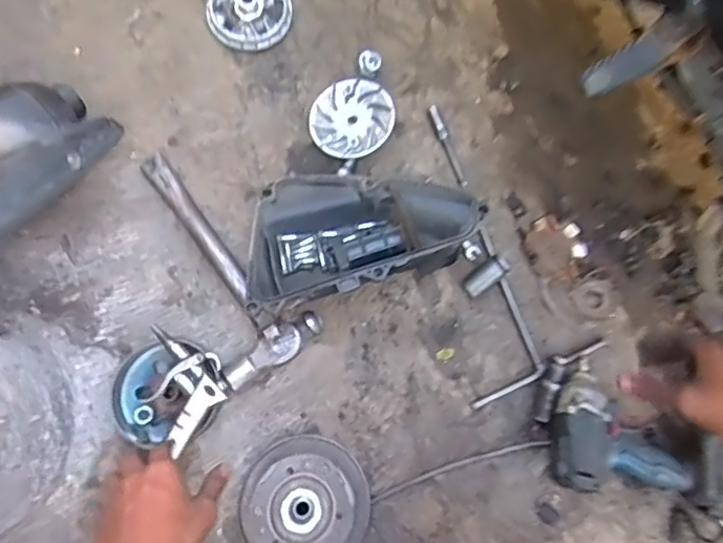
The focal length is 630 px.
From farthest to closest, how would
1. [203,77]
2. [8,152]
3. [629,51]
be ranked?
[203,77]
[8,152]
[629,51]

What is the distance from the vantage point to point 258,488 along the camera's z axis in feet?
2.278

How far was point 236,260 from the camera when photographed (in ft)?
2.582

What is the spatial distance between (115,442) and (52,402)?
8.9 centimetres

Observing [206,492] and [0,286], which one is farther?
[0,286]

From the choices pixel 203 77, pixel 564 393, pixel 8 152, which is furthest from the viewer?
pixel 203 77

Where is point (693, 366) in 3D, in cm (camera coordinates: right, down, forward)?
(29.8, 8.3, 56.0)

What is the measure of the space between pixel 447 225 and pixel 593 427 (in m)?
0.288

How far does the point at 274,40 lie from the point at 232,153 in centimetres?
16.5

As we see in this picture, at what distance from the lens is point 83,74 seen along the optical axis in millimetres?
827

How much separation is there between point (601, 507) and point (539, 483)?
76mm

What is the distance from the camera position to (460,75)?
0.853 meters

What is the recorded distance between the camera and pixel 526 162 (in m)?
0.839

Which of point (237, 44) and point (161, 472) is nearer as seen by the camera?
point (161, 472)

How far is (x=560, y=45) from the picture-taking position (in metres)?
0.878

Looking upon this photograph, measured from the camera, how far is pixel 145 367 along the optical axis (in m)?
0.774

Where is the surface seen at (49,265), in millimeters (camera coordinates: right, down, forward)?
(-372, -12, 791)

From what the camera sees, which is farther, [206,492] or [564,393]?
[564,393]

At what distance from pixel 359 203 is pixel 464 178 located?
0.486 feet

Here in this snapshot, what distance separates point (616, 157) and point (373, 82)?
1.145 ft

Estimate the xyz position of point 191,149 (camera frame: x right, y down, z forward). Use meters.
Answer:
(-0.218, -0.161, 0.818)

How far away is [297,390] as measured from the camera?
781 mm

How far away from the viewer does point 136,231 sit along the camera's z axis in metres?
0.801
